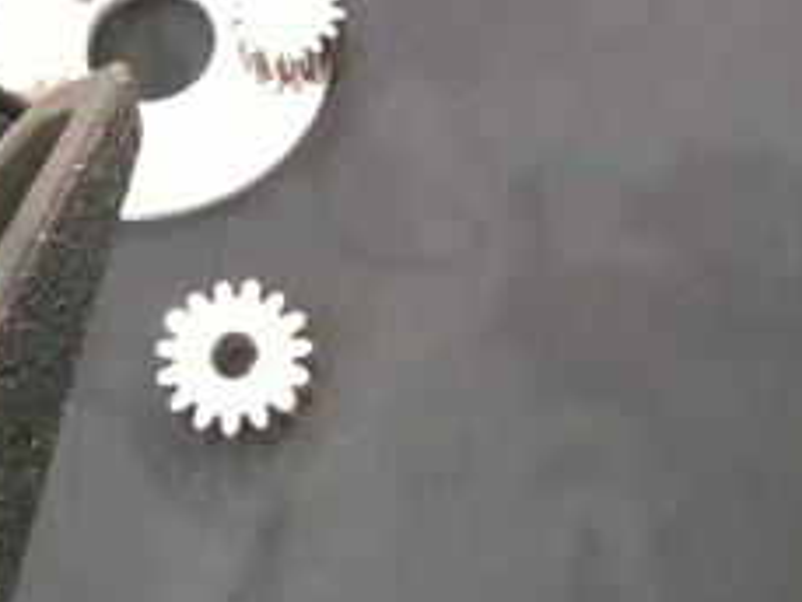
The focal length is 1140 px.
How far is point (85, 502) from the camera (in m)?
0.381
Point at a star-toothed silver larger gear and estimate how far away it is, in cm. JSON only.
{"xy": [236, 376], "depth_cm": 39.7}
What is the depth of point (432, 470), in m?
0.391
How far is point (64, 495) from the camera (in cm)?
38.1
